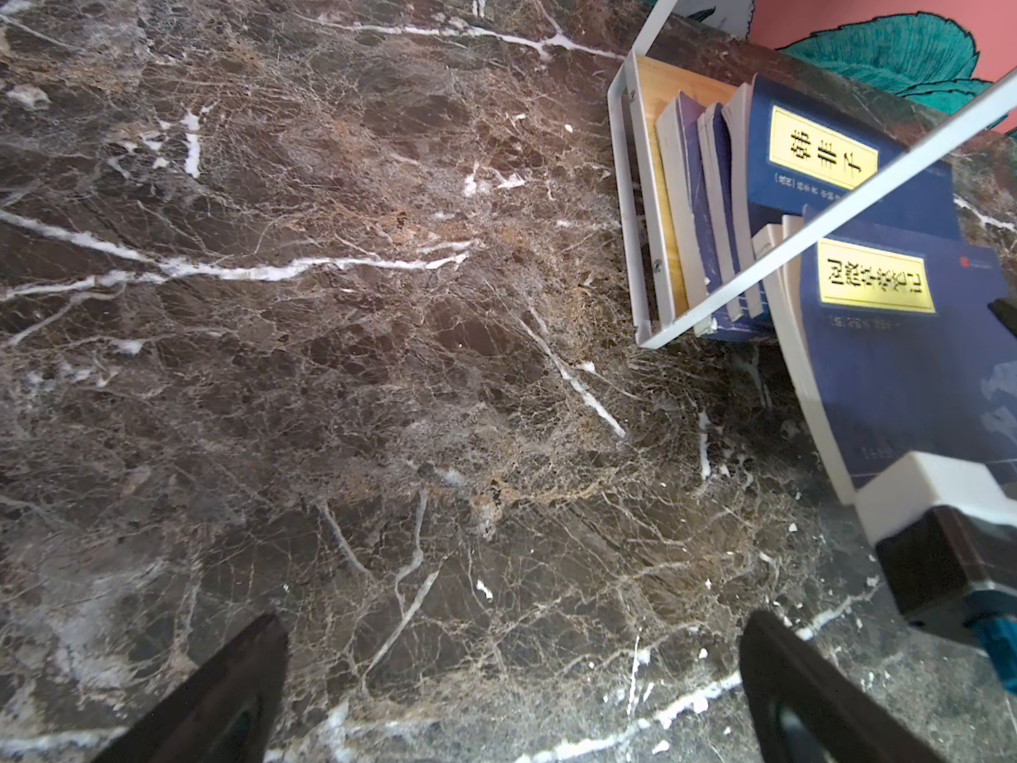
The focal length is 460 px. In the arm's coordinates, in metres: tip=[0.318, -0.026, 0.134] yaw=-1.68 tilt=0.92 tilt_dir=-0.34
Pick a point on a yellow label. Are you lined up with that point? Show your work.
Yellow label: pixel (809, 147)
Going straight down, the gripper lands at: (423, 618)
Gap right in the picture: about 0.192 m
Gap up in the picture: about 0.225 m
Picture right, in the arm's axes = (cos(yaw), sin(yaw)) = (cos(-1.68), sin(-1.68)) = (-0.109, -0.994)
Picture up, in the arm's axes = (-sin(yaw), cos(yaw)) = (0.994, -0.109)
Move = gap right * picture right + gap up * picture up = 0.192 * (-0.109, -0.994) + 0.225 * (0.994, -0.109) = (0.203, -0.215) m
Target = tip + move = (0.318, -0.026) + (0.203, -0.215) = (0.521, -0.241) m
Distance to move = sqrt(0.203^2 + (-0.215)^2) = 0.296 m
Lined up (within 0.02 m)? 0.296 >= 0.02, so no
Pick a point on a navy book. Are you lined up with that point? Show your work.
Navy book: pixel (928, 382)
Going straight down, the gripper lands at: (423, 618)
Gap right in the picture: about 0.239 m
Gap up in the picture: about 0.100 m
Picture right, in the arm's axes = (cos(yaw), sin(yaw)) = (cos(-1.68), sin(-1.68)) = (-0.109, -0.994)
Picture up, in the arm's axes = (-sin(yaw), cos(yaw)) = (0.994, -0.109)
Move = gap right * picture right + gap up * picture up = 0.239 * (-0.109, -0.994) + 0.100 * (0.994, -0.109) = (0.073, -0.248) m
Target = tip + move = (0.318, -0.026) + (0.073, -0.248) = (0.391, -0.274) m
Distance to move = sqrt(0.073^2 + (-0.248)^2) = 0.259 m
Lined up (within 0.02 m)? 0.259 >= 0.02, so no
